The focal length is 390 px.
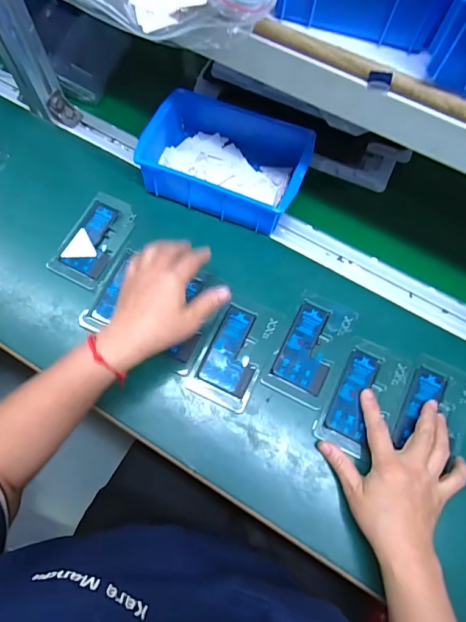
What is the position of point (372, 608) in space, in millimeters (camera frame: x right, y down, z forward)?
(151, 325, 434)

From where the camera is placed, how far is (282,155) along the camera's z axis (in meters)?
0.554

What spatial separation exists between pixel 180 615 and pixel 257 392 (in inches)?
9.61

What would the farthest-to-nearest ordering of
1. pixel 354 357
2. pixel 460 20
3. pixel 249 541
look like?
pixel 249 541 > pixel 354 357 > pixel 460 20

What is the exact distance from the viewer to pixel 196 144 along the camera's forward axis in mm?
549

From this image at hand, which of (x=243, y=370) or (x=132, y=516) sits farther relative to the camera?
(x=132, y=516)

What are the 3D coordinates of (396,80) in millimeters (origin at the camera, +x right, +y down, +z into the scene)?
(127, -179, 323)

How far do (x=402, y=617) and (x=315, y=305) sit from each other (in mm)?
312

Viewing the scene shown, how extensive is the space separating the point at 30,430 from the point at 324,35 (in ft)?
1.389

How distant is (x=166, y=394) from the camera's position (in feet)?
1.477

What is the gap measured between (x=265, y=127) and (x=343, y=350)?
1.035 ft

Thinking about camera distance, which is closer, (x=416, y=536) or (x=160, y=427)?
(x=416, y=536)

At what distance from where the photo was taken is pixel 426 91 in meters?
0.319

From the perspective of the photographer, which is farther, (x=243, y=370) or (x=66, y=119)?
(x=66, y=119)

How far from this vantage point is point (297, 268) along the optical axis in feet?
1.678

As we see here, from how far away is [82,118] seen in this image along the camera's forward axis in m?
0.575

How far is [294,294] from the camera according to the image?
493mm

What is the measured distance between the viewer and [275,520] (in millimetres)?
415

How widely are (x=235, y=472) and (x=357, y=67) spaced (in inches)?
15.68

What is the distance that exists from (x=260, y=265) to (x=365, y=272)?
135 mm

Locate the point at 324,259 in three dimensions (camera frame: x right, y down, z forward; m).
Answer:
(0.118, -0.067, 0.528)

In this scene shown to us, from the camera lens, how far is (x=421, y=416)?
1.447 feet

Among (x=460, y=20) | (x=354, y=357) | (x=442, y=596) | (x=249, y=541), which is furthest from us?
(x=249, y=541)
